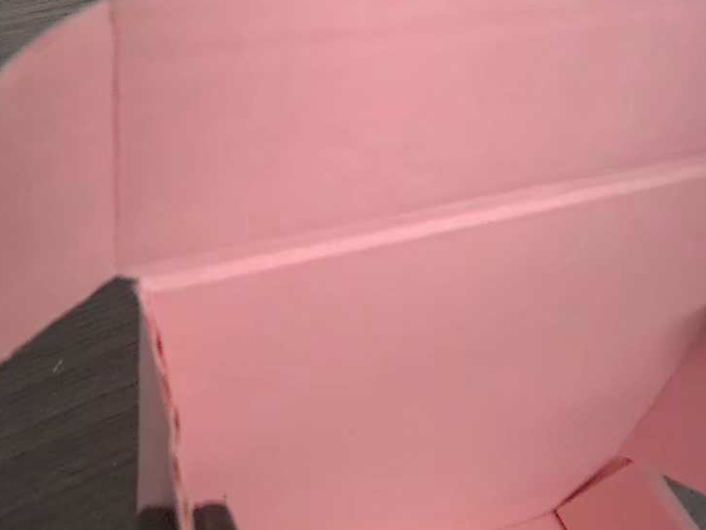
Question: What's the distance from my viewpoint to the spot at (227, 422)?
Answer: 0.118 m

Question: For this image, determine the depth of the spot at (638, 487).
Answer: 0.212 m

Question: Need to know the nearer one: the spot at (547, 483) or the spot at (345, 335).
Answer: the spot at (345, 335)

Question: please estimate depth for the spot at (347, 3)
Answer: 0.071 m

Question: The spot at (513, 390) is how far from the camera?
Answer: 0.163 m

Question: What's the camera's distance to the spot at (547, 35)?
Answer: 0.091 m

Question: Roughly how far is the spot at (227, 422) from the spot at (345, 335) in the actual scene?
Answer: 0.026 m

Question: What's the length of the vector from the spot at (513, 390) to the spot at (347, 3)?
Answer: 0.111 m

